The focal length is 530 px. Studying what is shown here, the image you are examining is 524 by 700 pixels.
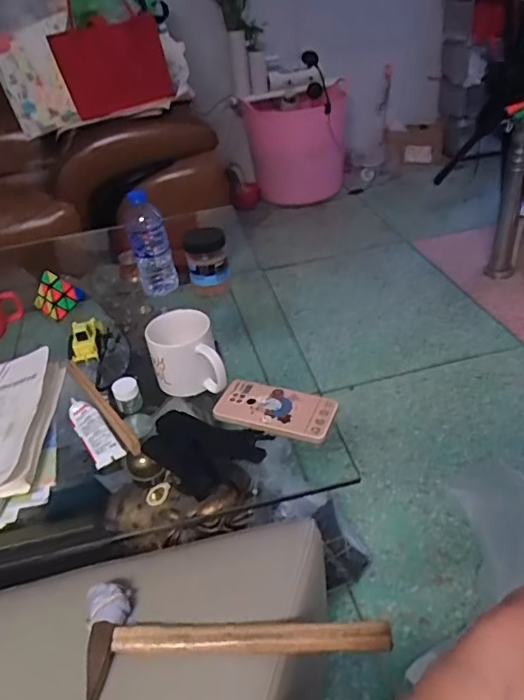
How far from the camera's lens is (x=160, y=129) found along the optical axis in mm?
1544

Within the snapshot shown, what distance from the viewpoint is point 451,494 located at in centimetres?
100.1

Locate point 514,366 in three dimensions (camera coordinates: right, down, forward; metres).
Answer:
(0.665, 0.044, 1.399)

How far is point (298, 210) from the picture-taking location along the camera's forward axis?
8.284ft

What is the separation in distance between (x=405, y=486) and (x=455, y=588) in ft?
0.75

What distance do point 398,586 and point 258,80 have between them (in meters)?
2.36

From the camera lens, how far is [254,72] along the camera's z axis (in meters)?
2.48

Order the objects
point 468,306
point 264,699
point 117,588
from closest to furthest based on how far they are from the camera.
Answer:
point 264,699
point 117,588
point 468,306

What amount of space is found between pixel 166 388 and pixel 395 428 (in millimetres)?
677

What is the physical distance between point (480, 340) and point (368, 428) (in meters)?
0.50

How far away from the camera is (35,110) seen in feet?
5.92

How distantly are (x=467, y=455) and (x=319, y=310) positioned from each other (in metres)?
0.70

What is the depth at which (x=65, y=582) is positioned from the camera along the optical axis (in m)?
0.61

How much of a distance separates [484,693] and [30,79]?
2.05 meters

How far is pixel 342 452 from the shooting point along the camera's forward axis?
1.19 metres

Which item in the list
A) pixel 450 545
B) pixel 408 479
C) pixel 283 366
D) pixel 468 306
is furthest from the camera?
pixel 468 306

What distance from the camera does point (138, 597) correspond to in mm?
580

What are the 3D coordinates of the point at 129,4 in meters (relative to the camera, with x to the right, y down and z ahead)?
(-0.386, -1.009, 1.543)

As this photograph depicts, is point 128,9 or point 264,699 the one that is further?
point 128,9

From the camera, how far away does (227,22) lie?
7.681 feet

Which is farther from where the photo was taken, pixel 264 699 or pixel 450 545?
pixel 450 545

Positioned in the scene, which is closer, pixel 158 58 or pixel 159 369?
pixel 159 369

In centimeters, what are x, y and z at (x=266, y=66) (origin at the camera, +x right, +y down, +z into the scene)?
(2.1, -130.4, 243.5)
